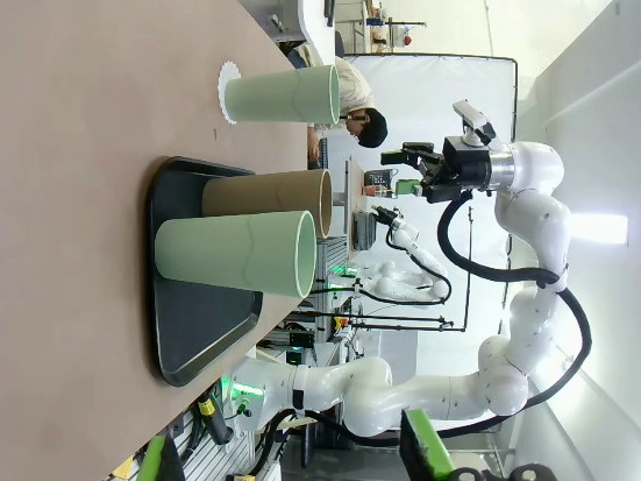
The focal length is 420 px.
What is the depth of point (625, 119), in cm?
213.3
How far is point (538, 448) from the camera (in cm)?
316.6
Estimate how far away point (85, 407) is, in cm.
32.2
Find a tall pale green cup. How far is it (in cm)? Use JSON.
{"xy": [294, 96], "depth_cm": 53.5}
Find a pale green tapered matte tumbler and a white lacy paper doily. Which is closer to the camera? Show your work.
Pale green tapered matte tumbler: pixel (263, 253), depth ≈ 37.0 cm
White lacy paper doily: pixel (229, 72), depth ≈ 57.3 cm
Compare the depths: 37.0 < 57.3
Closer: pale green tapered matte tumbler
